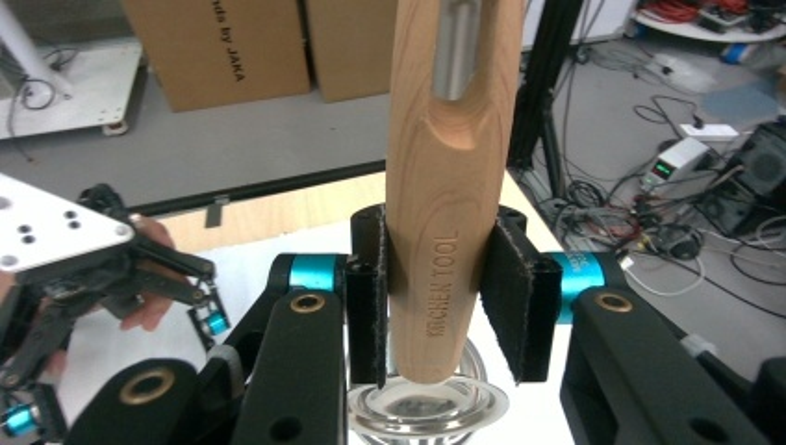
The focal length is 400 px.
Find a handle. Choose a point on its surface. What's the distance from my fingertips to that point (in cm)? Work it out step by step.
Where the fingertips would meet: at (424, 245), depth ~ 11.2 cm
Handle: at (449, 125), depth ~ 7.7 cm
Ahead = object depth - fingertip depth = 7.7 - 11.2 = -3.5 cm
Right of the fingertips ~ 0.2 cm
Down from the fingertips ~ -2.5 cm
Total distance = sqrt(ahead**2 + right**2 + down**2) = sqrt((-3.5)**2 + 0.2**2 + (-2.5)**2) = 4.3 cm
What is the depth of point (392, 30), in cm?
170.1
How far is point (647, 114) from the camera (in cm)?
184.7
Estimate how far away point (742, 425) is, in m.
0.046
